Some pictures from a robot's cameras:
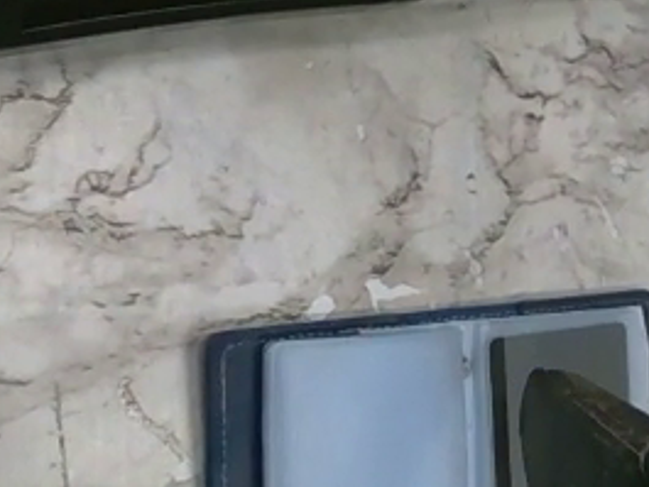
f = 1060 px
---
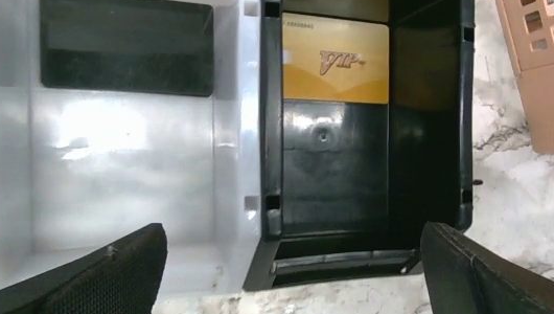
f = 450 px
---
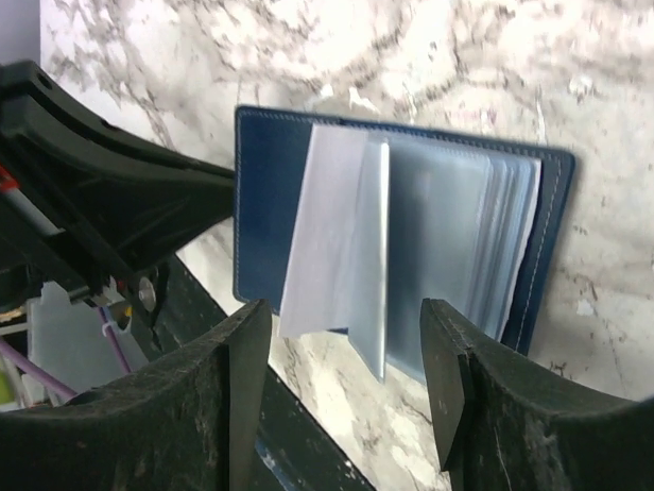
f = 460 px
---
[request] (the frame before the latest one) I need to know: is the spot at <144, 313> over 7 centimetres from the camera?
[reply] Yes
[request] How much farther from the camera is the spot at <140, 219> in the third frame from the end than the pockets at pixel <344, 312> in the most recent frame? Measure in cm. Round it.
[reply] 5 centimetres
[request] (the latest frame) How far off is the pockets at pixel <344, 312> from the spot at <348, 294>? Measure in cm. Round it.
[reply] 1 centimetre
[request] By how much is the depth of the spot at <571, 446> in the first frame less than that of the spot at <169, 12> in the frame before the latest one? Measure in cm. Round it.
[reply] 15 centimetres
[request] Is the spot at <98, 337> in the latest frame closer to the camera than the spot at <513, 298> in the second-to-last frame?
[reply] No
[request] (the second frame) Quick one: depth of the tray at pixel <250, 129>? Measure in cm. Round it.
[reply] 21 centimetres
